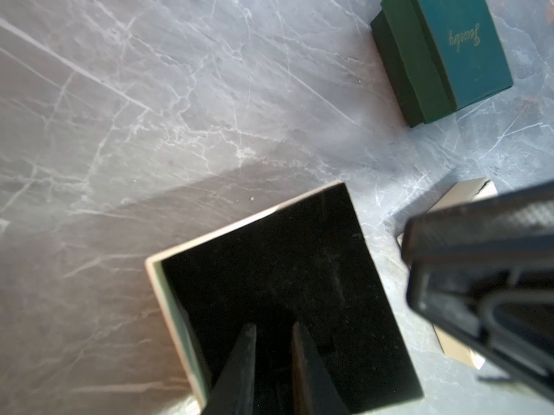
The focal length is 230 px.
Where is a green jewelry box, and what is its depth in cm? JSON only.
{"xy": [460, 54], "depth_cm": 15.4}
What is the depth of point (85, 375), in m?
0.093
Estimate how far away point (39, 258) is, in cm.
9.2
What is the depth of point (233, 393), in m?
0.062
